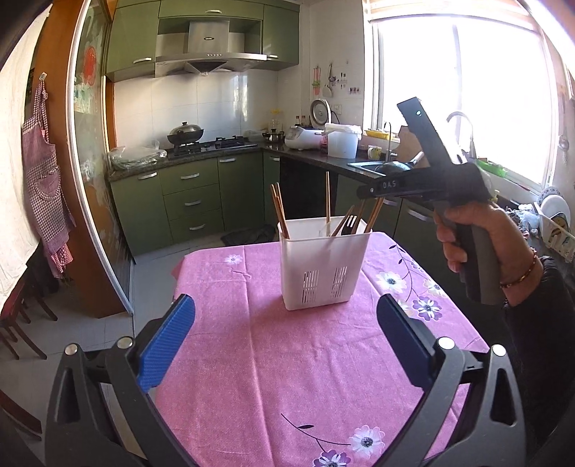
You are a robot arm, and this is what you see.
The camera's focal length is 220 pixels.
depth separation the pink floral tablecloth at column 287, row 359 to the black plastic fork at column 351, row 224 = 7.0 centimeters.
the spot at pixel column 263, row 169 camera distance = 185.4 centimeters.
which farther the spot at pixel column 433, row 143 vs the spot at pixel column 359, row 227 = The spot at pixel column 359, row 227.
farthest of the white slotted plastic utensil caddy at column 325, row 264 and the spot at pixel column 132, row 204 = The spot at pixel column 132, row 204.
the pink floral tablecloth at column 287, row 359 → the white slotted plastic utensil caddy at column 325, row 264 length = 16.3 centimeters.
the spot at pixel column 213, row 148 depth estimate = 166.8 centimeters.
